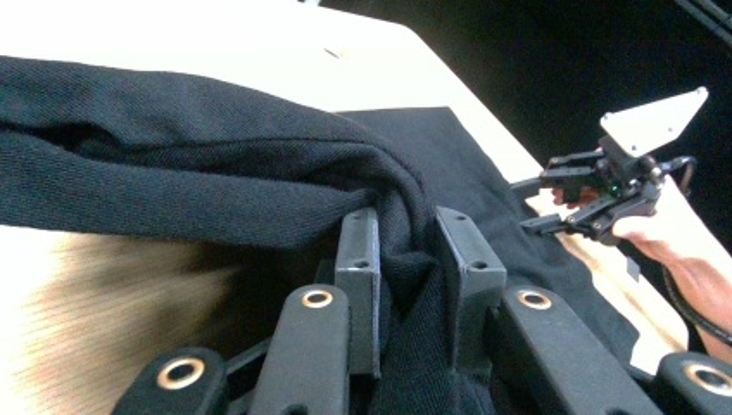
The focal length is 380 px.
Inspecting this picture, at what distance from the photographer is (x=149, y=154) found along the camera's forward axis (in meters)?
0.093

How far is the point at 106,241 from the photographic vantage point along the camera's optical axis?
0.172 metres

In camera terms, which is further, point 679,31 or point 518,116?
point 518,116

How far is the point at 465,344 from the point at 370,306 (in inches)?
0.82

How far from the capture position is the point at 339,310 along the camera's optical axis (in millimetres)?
65

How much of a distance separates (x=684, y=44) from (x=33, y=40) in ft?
4.222

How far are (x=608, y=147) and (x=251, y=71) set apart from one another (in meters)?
0.333

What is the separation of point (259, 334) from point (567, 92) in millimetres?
1218

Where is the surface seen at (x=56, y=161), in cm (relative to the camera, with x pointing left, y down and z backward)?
(6.8, -1.0, -8.1)

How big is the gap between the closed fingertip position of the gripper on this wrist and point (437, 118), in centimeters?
32.9

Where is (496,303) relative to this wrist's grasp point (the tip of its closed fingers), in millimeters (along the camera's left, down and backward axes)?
(-16, 12, 39)

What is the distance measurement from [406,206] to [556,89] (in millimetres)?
1239

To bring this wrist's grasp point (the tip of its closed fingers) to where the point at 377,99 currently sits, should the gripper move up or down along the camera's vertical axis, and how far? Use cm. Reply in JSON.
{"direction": "up", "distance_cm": 12.6}

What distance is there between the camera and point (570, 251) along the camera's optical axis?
0.428 meters

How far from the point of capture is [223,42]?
0.327 meters

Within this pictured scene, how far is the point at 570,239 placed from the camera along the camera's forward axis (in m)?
0.449

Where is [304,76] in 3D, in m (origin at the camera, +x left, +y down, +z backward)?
(0.059, -0.126, -0.361)

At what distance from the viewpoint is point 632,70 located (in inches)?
40.01

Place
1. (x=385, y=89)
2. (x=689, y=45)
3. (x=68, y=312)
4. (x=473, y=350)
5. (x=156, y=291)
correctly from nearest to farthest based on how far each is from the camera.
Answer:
(x=473, y=350)
(x=68, y=312)
(x=156, y=291)
(x=385, y=89)
(x=689, y=45)

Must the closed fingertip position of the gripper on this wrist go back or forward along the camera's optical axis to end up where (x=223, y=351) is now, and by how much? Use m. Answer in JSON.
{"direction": "forward", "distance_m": 0.055}

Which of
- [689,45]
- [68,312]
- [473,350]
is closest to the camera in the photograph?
[473,350]

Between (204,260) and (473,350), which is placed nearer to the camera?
(473,350)

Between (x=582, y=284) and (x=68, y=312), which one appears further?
(x=582, y=284)

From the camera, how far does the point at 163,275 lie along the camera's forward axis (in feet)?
0.577

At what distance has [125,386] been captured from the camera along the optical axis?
0.144 meters

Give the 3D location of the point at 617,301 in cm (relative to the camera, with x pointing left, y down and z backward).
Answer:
(-27.7, 10.4, -41.1)
